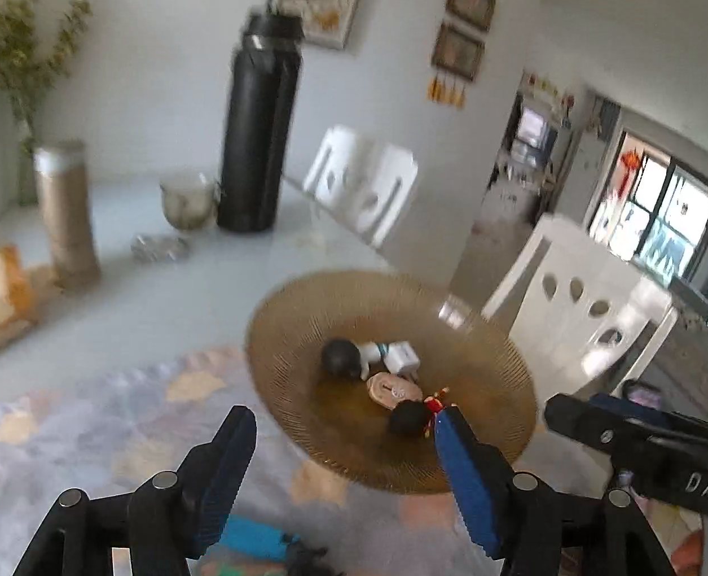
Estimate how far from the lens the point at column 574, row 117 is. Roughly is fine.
~386 cm
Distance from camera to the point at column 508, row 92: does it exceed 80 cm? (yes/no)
yes
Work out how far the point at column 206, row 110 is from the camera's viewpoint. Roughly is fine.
~79 cm
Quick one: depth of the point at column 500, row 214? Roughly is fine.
~410 cm
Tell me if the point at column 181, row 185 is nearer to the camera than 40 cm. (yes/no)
no
